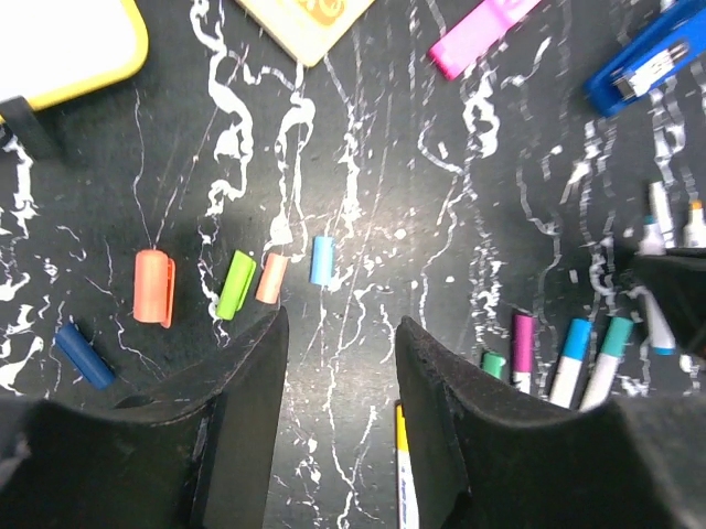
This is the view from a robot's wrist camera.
Q: What's the depth of pixel (507,218) in this frame? No need to be exact. Write numbers in words.
A: Thirty-one centimetres
Q: I'd like the distance from the camera to pixel (191,226). No need to be exact. Write numbers in words.
A: Twenty-six centimetres
Q: Camera-wise, pixel (533,42) or pixel (95,131), which is closer?
A: Pixel (95,131)
Q: Say whether pixel (383,334) is located less than 15 centimetres from the camera that shot this. Reply YES or NO.
A: NO
Q: Tell me if pixel (314,459) is nearer to the camera than 50 centimetres. Reply YES or NO.
A: YES
Q: Taking 20 centimetres as the threshold, is pixel (659,62) beyond it from the camera? Reply YES or NO.
A: YES
